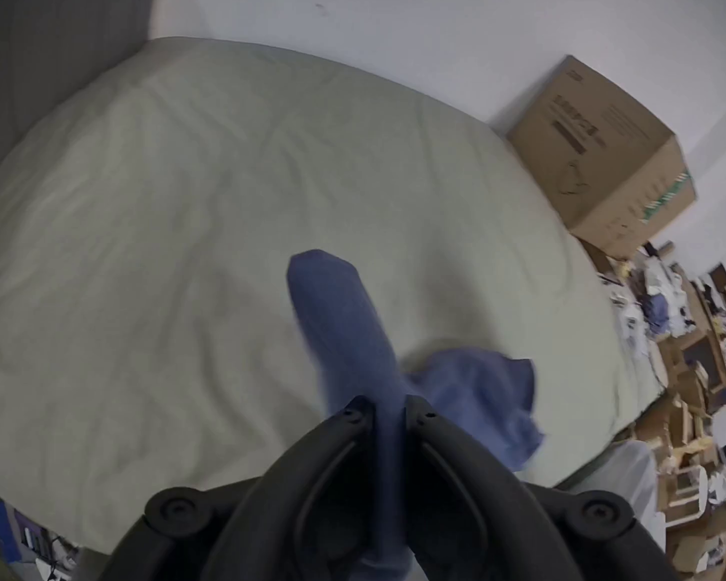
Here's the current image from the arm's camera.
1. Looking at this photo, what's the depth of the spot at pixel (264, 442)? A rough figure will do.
Around 22 centimetres.
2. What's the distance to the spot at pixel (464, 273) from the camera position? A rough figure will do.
Around 43 centimetres.
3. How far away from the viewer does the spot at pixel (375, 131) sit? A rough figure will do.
Around 56 centimetres.
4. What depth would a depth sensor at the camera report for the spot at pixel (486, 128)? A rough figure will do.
Around 96 centimetres.
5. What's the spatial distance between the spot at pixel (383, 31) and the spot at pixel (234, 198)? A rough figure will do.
Around 86 centimetres.
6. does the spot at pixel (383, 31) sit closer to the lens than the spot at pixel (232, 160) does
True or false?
False.
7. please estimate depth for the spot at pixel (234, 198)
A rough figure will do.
Around 34 centimetres.
